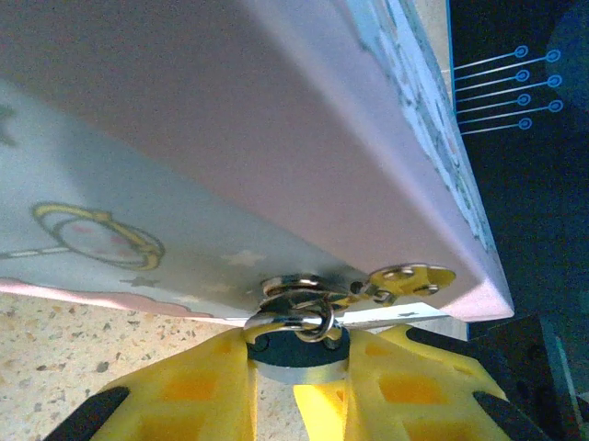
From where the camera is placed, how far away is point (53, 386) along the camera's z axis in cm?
10.0

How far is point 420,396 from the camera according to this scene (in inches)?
2.65

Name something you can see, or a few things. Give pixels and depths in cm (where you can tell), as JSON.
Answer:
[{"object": "hasp", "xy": [405, 277]}, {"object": "box", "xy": [277, 138]}, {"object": "tabletop", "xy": [55, 359], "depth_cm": 10.1}, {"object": "padlock", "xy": [296, 351], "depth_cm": 8.2}]

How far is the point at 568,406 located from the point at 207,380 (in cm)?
13.1

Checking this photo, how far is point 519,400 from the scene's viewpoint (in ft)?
0.422

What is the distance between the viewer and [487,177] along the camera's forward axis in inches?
22.99

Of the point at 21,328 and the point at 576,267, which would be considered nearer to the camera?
the point at 21,328

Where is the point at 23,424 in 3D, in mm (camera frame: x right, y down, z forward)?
(-72, 55, 95)

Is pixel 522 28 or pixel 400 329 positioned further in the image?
pixel 522 28

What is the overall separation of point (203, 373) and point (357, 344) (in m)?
0.034

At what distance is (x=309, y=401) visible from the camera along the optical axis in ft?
0.386

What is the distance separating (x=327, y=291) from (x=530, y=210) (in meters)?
0.598

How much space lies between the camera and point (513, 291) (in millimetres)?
569

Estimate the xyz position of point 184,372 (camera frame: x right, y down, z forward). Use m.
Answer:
(-0.021, 0.030, 0.069)

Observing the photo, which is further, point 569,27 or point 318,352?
point 569,27

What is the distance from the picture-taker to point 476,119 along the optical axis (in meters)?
0.589

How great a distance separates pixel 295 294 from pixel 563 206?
60.4cm

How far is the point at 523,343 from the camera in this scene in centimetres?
14.2
